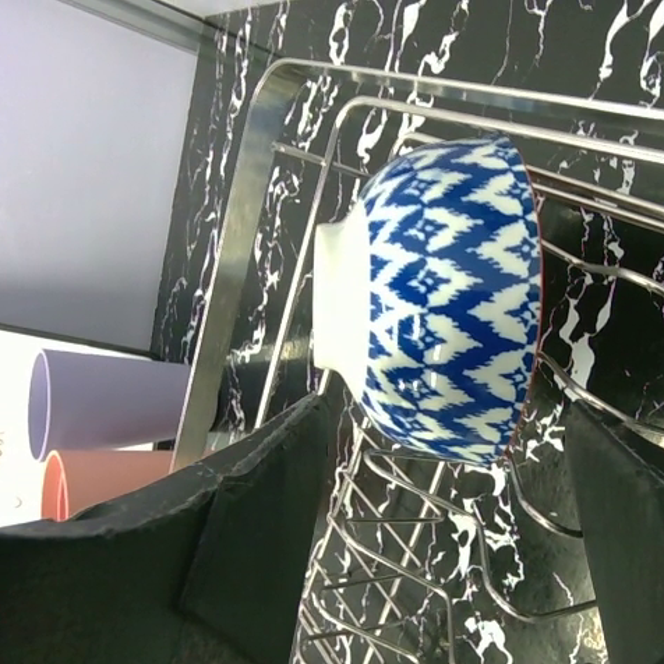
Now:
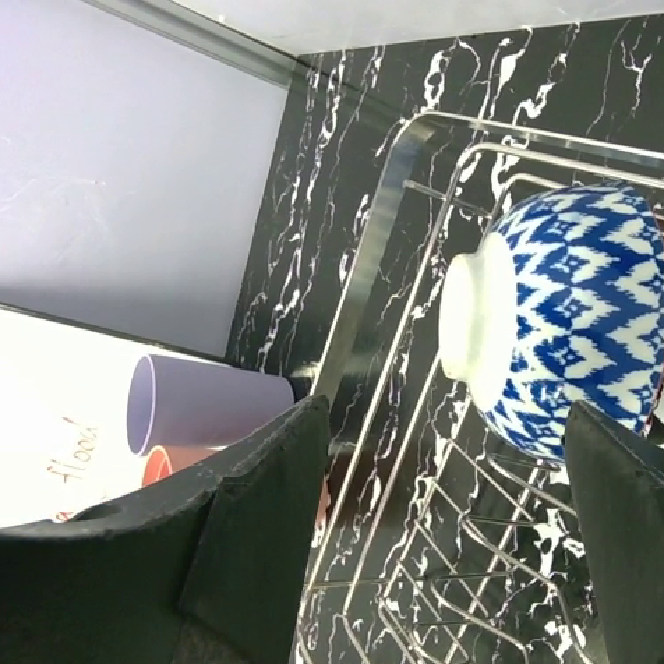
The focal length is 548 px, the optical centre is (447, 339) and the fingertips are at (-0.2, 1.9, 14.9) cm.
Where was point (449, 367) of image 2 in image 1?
[316, 354]
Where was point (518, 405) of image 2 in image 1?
[381, 396]
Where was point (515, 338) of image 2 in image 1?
[369, 319]
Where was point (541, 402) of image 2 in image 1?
[403, 392]
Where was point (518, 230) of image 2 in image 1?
[376, 193]
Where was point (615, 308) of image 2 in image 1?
[477, 280]
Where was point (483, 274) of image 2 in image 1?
[337, 245]
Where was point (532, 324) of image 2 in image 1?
[385, 302]
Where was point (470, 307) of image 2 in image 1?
[327, 284]
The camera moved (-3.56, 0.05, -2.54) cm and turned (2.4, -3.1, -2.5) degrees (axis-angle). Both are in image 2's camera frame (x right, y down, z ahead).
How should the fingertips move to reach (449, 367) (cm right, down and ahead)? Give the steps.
Same point in image 1: (316, 354)
Lens distortion: small
With the camera's turn undone = (316, 354) rotated by (-2.4, 3.1, 2.5) degrees = (346, 372)
Shift in x = 346 - 449 = -103 px
Pixels from centre = 346 - 447 = -101 px
Depth = (focal length * move right - pixels from centre * move ahead) / shift = (548 * (-3.56) - (-101) * (-2.54)) / (-103) = (-1950.88 - 256.54) / (-103) = -2207.42 / (-103) = 21.4 cm
Right of the camera = (x - centre x) * depth / focal length = (449 - 447) * 21.4 / 548 = 0.1 cm
Down from the camera = (y - centre y) * depth / focal length = (367 - 339) * 21.4 / 548 = 1.1 cm
Offset = (right, down, depth) - fingertips = (0.1, 1.1, 21.4) - (-0.2, 1.9, 14.9) = (0.3, -0.8, 6.5) cm
Would the fingertips close on that exact spot? no
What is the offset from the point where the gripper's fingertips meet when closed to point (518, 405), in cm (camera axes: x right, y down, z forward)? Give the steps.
Same point in image 1: (381, 396)
Lens distortion: small
With the camera's turn undone = (381, 396) rotated by (-2.4, 3.1, 2.5) degrees = (408, 417)
Shift in x = 408 - 518 = -110 px
Pixels from centre = 408 - 447 = -39 px
Depth = (focal length * move right - pixels from centre * move ahead) / shift = (548 * (-3.56) - (-39) * (-2.54)) / (-110) = (-1950.88 - 99.06) / (-110) = -2049.94 / (-110) = 18.6 cm
Right of the camera = (x - centre x) * depth / focal length = (518 - 447) * 18.6 / 548 = 2.4 cm
Down from the camera = (y - centre y) * depth / focal length = (405 - 339) * 18.6 / 548 = 2.2 cm
Offset = (right, down, depth) - fingertips = (2.4, 2.2, 18.6) - (-0.2, 1.9, 14.9) = (2.6, 0.3, 3.7) cm
Would the fingertips close on that exact spot? no
